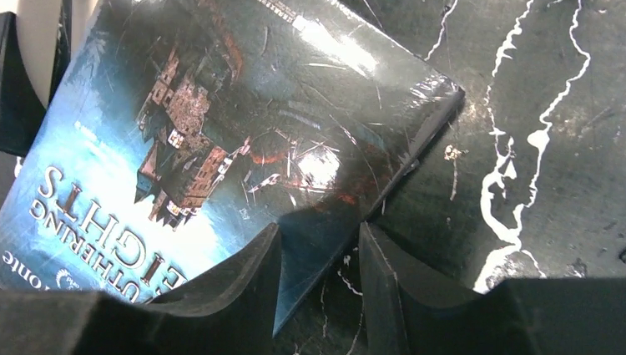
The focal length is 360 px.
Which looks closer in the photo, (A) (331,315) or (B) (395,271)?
(B) (395,271)

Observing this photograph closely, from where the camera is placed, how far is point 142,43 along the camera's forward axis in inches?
6.22

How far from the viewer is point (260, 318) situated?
97 mm

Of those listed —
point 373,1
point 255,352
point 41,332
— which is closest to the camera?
point 41,332

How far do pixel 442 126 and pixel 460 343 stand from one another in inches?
4.53

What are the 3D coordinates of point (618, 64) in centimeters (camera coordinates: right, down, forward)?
(10.9, -4.0, 12.4)

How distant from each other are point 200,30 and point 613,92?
15.9 centimetres

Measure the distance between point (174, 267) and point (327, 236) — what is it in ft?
0.244

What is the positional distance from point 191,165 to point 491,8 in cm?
13.9

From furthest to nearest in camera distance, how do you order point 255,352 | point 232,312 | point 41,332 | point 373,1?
point 373,1 → point 255,352 → point 232,312 → point 41,332

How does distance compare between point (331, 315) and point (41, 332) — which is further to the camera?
point (331, 315)

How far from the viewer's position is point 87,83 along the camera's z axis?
168 mm

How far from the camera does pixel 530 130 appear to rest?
0.136 metres

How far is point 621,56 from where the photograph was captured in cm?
12.4

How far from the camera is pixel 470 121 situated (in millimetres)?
144

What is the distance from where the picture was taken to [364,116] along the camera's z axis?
13.7 centimetres

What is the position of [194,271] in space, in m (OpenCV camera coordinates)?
(-0.054, 0.043, 0.165)

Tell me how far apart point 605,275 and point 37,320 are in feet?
0.537

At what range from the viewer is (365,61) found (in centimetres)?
13.6

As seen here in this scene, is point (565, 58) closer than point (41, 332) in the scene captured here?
No

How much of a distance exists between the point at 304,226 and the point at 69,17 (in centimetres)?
17.9

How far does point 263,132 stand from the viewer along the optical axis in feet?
0.487

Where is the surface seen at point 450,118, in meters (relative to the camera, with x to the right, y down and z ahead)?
(0.057, -0.024, 0.147)
